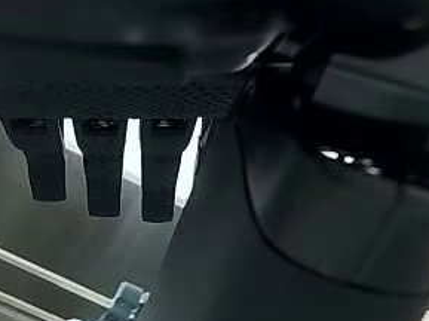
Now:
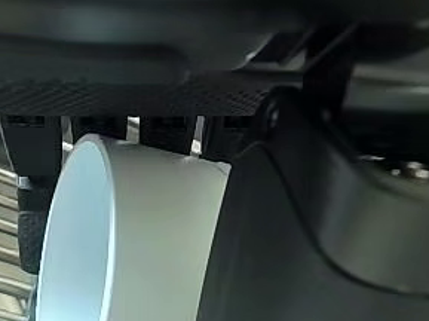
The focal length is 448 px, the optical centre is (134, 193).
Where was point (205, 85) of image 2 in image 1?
on the gripper
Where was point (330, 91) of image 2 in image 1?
on the gripper
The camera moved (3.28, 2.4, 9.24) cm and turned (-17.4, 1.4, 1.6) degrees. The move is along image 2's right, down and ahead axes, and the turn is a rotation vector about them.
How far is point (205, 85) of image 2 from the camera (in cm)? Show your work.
Match in image 1: it moves with the camera, so can't triangulate
Depth ≈ 8.3 cm
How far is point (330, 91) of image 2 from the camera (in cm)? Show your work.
Match in image 1: it moves with the camera, so can't triangulate
Depth ≈ 6.2 cm
